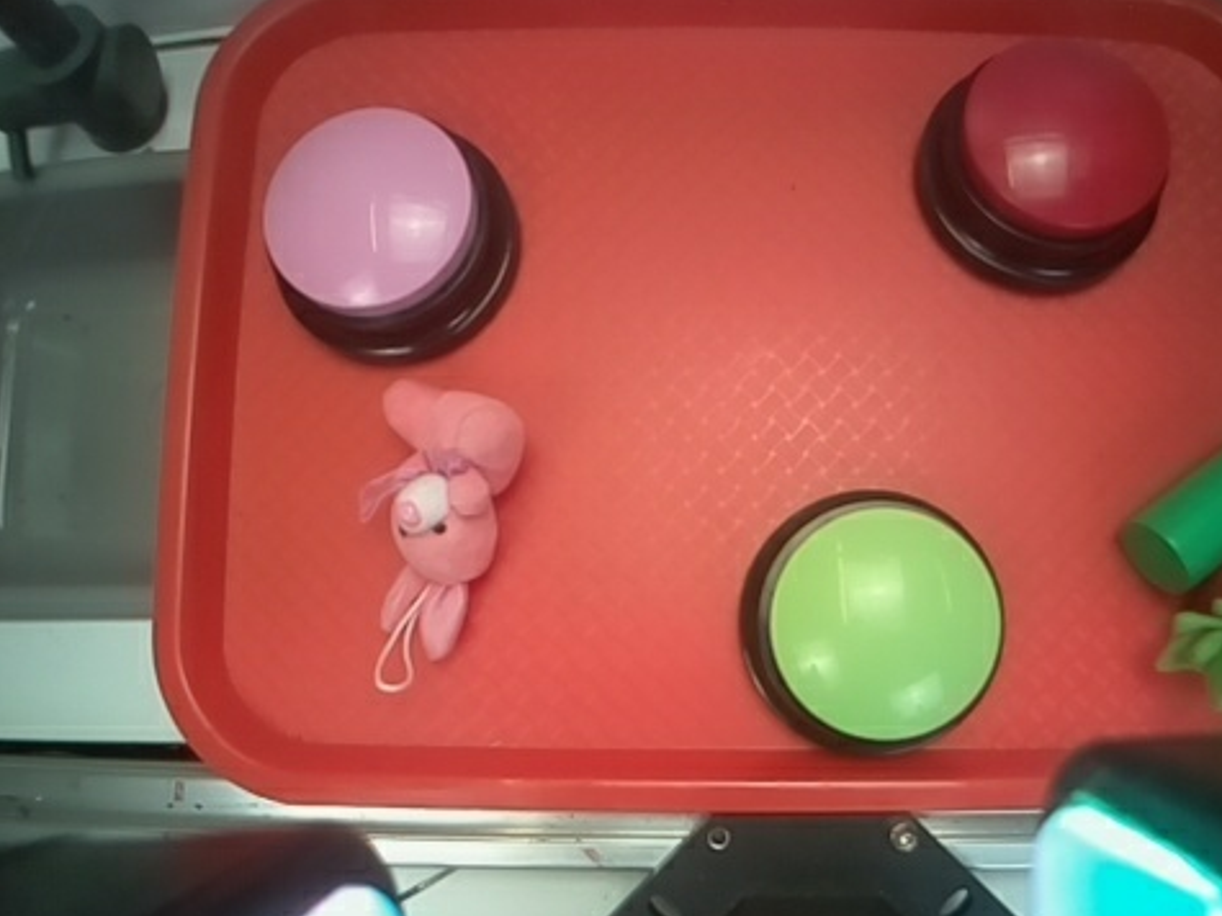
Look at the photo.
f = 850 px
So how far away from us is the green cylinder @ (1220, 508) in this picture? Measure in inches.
approximately 10.6 in
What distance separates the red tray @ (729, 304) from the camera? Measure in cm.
approximately 29.8 cm
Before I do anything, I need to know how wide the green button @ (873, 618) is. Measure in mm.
approximately 72 mm
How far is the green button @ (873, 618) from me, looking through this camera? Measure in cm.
approximately 25.9 cm
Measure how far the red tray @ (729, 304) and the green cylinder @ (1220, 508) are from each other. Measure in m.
approximately 0.178 m
